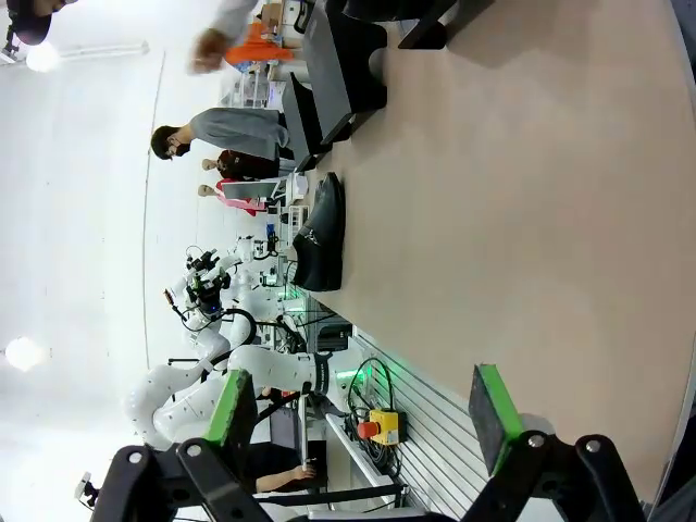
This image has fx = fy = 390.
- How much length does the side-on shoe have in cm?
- roughly 26.1 centimetres
